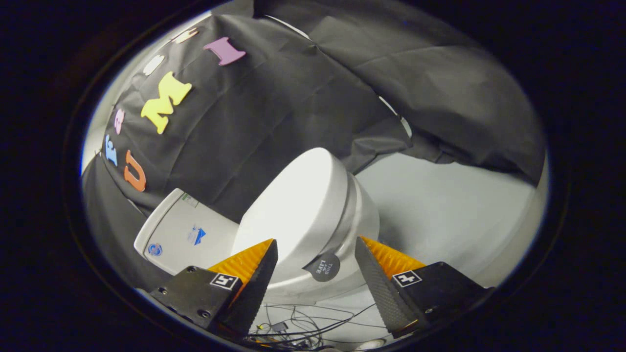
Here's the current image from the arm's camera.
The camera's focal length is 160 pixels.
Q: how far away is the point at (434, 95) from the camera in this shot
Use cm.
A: 33.8
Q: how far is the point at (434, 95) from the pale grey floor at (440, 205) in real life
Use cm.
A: 45.1
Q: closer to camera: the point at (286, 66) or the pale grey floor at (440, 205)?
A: pale grey floor at (440, 205)
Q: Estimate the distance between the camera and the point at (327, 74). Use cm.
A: 67.1
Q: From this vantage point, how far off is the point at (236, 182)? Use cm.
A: 95.8
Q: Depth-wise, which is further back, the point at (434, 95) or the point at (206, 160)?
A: point at (206, 160)
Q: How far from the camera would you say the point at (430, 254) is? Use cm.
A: 33.2
